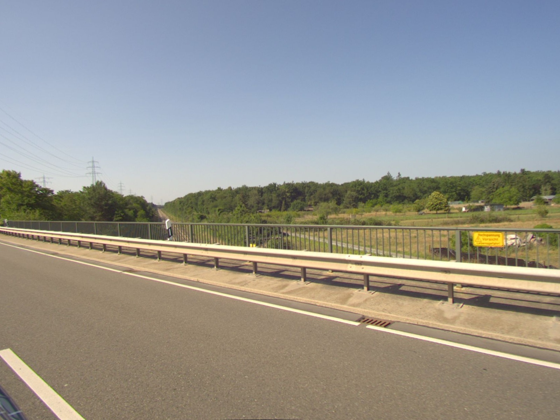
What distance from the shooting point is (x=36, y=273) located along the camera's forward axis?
404 inches

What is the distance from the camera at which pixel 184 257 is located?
29.1 feet

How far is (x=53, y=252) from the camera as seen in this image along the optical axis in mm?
15832

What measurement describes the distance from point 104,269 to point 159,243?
6.21ft

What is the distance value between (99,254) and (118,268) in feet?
13.8

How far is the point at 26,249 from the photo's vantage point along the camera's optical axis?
18.3 metres

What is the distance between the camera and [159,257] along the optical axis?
9.61 metres

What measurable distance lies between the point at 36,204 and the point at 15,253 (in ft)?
141

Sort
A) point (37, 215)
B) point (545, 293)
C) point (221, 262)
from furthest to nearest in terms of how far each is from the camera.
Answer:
point (37, 215) > point (221, 262) > point (545, 293)

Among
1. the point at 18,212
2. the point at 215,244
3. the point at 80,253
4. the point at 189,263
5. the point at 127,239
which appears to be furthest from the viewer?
the point at 18,212

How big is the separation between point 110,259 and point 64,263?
1.83 metres

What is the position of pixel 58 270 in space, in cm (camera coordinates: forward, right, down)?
(1088, -710, 188)

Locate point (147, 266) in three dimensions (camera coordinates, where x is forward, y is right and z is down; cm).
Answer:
(1062, -410, 171)

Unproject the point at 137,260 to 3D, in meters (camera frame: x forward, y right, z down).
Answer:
(11.70, -4.89, 1.70)

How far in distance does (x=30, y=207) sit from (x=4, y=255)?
42346 mm

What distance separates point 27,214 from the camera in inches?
1945

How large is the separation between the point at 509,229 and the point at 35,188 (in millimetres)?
86123

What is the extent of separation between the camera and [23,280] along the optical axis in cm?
894

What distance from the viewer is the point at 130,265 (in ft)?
35.9

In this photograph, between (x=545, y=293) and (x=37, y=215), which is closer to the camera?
(x=545, y=293)

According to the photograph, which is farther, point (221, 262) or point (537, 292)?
point (221, 262)

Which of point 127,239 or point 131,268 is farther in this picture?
point 127,239

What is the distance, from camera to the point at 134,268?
10.3 m
